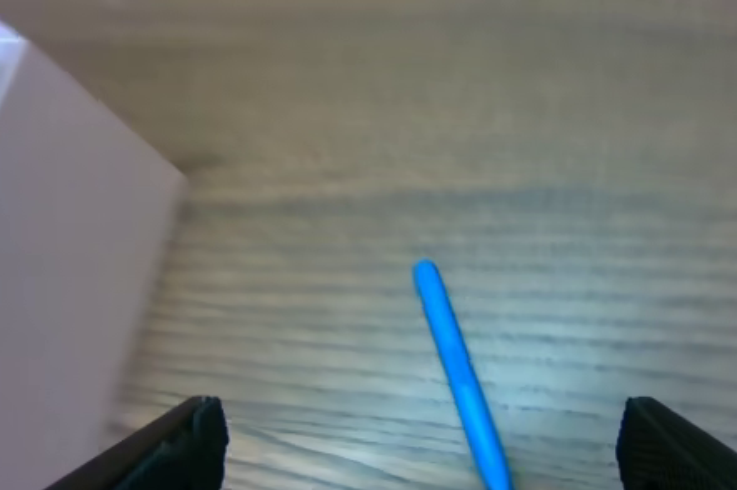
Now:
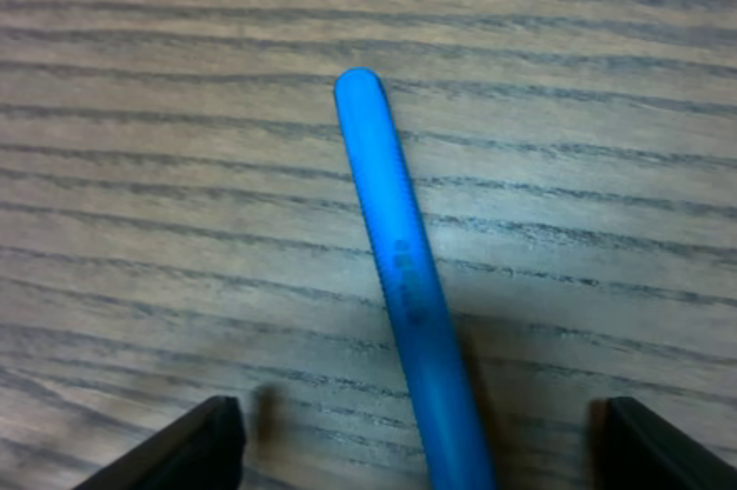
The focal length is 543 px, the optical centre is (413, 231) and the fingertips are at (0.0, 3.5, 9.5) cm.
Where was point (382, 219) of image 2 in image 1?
[441, 334]
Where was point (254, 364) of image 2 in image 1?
[381, 416]
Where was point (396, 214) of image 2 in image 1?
[448, 331]
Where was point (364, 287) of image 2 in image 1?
[435, 373]
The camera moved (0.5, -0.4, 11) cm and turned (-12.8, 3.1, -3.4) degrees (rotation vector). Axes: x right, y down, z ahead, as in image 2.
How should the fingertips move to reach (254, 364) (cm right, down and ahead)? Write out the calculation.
Same point in image 1: (381, 416)
Lens distortion: small
Corrected for the turn = (381, 416) rotated by (12.8, -3.1, 3.4) degrees = (347, 286)
Disparity in x = 347 - 254 = 93 px
Pixels from centre = 347 - 413 = -66 px
Depth = (focal length * move right - pixels from centre * move ahead) / disparity = (543 * 0.5 - (-66) * 11) / 93 = (271.5 - (-726)) / 93 = 997.5 / 93 = 10.7 cm
Right of the camera = (x - centre x) * depth / focal length = (254 - 413) * 10.7 / 543 = -3.1 cm
Down from the camera = (y - centre y) * depth / focal length = (364 - 231) * 10.7 / 543 = 2.6 cm
From the fingertips = (right, down, depth) - fingertips = (-3.1, 2.6, 10.7) - (0.0, 3.5, 9.5) = (-3.1, -0.9, 1.2) cm
If I closed now, would that point be between the fingertips? maybe
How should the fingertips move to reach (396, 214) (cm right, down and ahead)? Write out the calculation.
Same point in image 1: (448, 331)
Lens distortion: small, but the point shifts too little to triangulate reliably
Depth ≈ 9.8 cm
Right of the camera = (x - centre x) * depth / focal length = (396 - 413) * 9.8 / 543 = -0.3 cm
Down from the camera = (y - centre y) * depth / focal length = (214 - 231) * 9.8 / 543 = -0.3 cm
From the fingertips = (right, down, depth) - fingertips = (-0.3, -0.3, 9.8) - (0.0, 3.5, 9.5) = (-0.3, -3.8, 0.3) cm
If I closed now, would that point be between the fingertips? no
